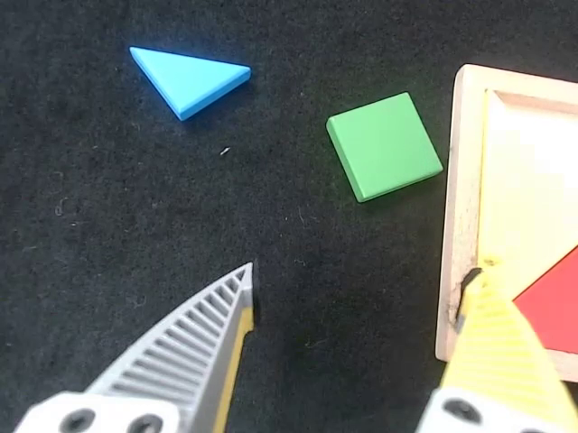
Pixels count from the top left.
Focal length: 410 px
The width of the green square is 3.6 centimetres.
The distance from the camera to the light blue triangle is 15.9 centimetres.
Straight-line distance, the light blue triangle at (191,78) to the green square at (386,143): 7.9 centimetres.
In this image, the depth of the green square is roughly 15.9 centimetres.
